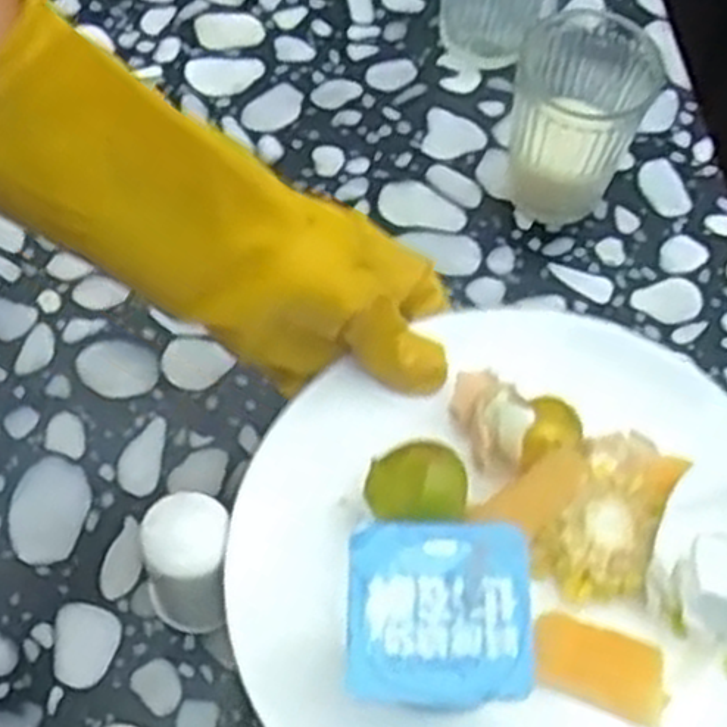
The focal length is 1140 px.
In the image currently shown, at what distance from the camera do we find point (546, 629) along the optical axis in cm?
44.1

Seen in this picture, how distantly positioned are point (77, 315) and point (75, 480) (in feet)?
0.308

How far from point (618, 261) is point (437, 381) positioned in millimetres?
178

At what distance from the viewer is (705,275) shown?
61.8 centimetres

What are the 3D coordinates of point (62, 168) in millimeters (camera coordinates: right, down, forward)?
(-98, -64, 371)

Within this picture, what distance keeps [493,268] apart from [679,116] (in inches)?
5.89

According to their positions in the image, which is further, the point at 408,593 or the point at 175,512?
the point at 175,512

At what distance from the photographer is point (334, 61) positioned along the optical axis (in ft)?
2.244

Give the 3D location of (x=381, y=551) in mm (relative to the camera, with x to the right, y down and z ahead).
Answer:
(6, 66, 400)

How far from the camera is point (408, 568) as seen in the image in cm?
39.7

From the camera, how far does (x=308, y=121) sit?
66.1cm

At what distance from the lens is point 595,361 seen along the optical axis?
484mm

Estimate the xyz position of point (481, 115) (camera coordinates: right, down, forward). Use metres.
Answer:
(0.068, -0.142, 0.666)

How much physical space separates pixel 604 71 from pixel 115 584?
16.26 inches

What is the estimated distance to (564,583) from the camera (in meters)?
0.444

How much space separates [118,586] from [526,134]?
0.300m

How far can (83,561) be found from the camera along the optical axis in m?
0.523

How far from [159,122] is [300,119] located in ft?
0.970

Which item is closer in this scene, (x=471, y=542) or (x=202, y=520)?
(x=471, y=542)

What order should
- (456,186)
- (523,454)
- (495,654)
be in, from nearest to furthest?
(495,654), (523,454), (456,186)

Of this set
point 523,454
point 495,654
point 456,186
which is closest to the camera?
point 495,654

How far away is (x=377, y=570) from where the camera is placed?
1.297 ft
